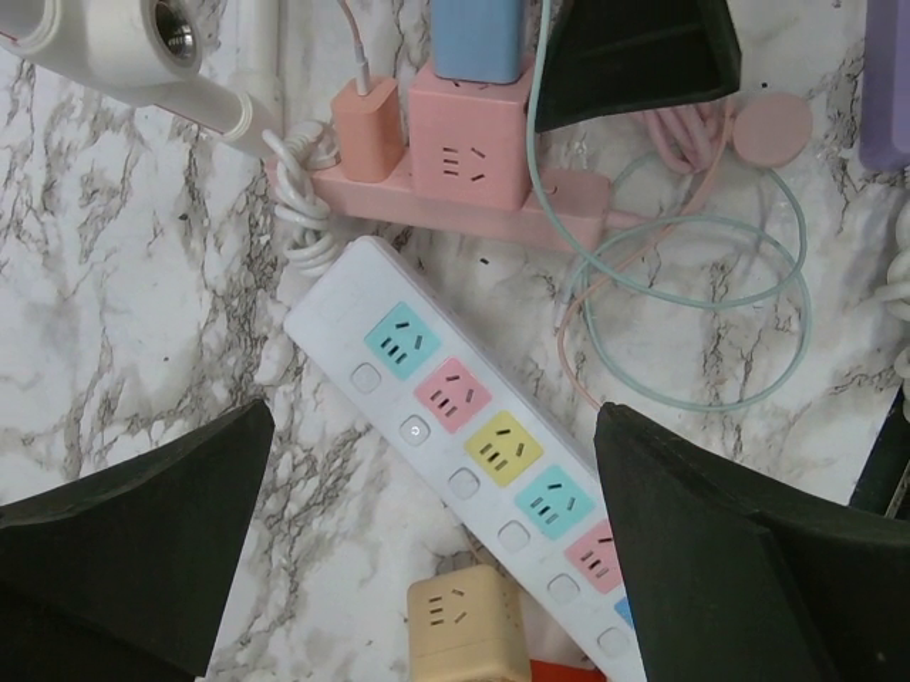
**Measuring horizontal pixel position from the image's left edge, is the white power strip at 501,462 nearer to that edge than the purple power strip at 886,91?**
yes

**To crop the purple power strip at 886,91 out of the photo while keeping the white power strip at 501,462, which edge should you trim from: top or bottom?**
top

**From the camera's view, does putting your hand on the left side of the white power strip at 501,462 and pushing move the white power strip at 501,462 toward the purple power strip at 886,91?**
yes

